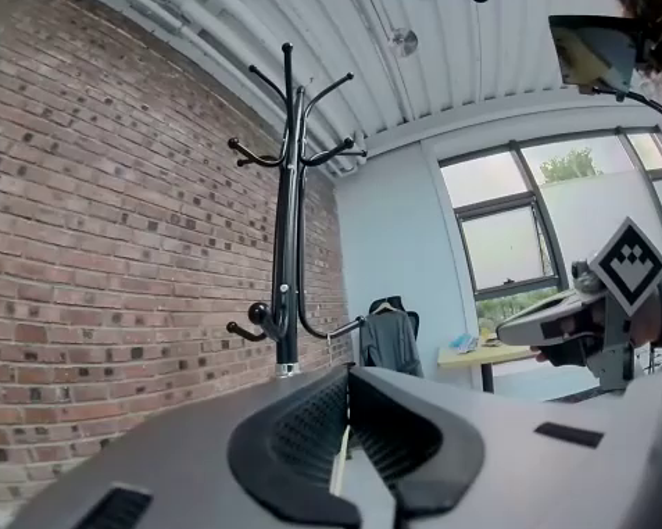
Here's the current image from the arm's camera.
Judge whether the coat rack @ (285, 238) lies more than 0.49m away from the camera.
nope
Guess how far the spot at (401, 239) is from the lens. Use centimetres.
approx. 194.4cm
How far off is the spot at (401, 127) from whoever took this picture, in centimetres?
approx. 203.8cm
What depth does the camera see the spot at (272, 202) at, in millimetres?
approx. 1380mm
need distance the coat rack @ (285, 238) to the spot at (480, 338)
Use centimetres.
approx. 157.6cm
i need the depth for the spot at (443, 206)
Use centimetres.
approx. 179.3cm
